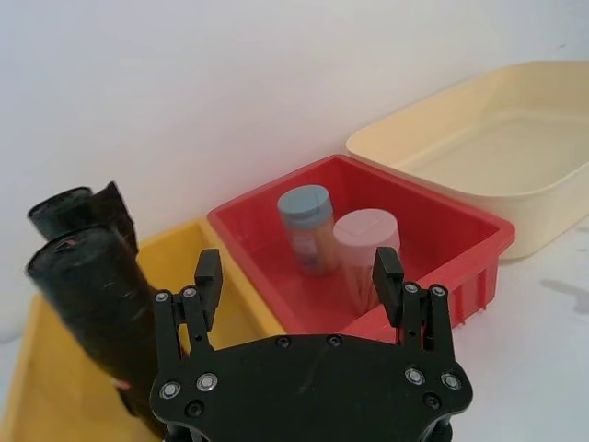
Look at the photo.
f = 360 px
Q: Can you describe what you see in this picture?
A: Past my black gripper, I see a yellow bin with dark cylindrical objects, a red bin with two small capped containers, and an empty cream-coloured bin, all on a white surface by a pale wall.
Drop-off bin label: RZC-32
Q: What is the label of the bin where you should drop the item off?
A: The drop-off bin label is RZC-32.
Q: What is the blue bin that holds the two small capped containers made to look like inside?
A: The bin holding the two small capped containers is red, not blue, and its inside is plain red too.
Q: distance camera pixel 132,246
A: 0.282 meters
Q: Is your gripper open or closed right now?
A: My gripper is open, with a gap between its two black fingers.
Q: Is it the spot @ 88,304 or pixel 205,128 that's closer to the camera?
A: The spot @ 88,304
